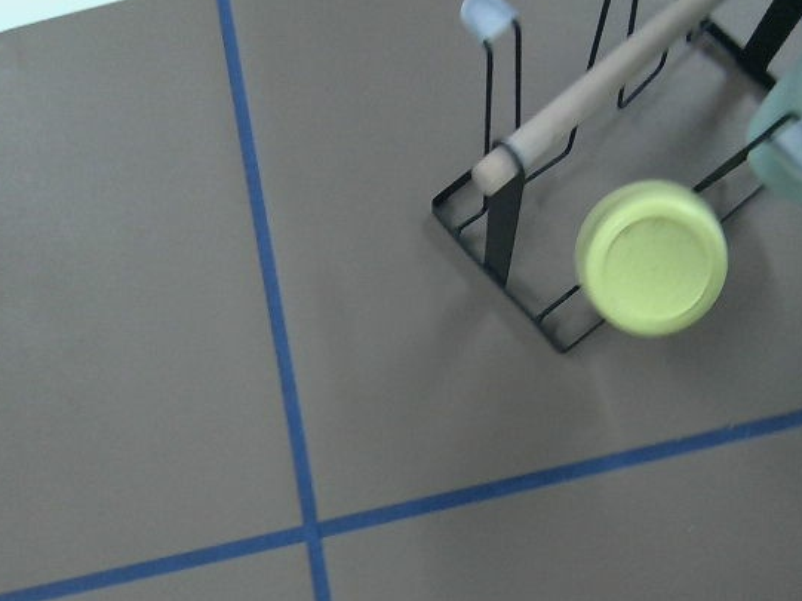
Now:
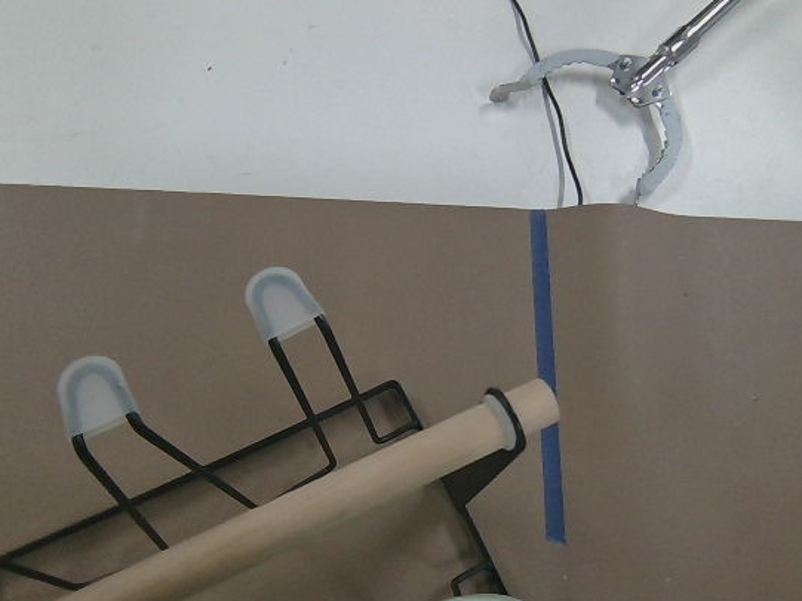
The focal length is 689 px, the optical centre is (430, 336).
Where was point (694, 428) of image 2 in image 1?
out of view
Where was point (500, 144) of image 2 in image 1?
out of view
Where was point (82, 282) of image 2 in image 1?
[406, 24]
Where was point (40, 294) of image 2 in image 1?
[380, 40]
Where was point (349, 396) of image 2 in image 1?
hidden
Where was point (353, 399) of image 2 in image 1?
hidden
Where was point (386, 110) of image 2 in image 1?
out of view
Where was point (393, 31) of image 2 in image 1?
out of view
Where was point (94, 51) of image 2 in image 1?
out of view
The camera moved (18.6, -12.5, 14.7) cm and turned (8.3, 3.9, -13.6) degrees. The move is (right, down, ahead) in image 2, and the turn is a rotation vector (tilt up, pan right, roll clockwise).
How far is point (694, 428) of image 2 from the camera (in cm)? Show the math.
In image 1: out of view, so can't triangulate
Depth by eye ≈ 38.7 cm
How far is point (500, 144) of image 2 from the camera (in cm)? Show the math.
In image 1: out of view, so can't triangulate
Depth by eye ≈ 56.9 cm
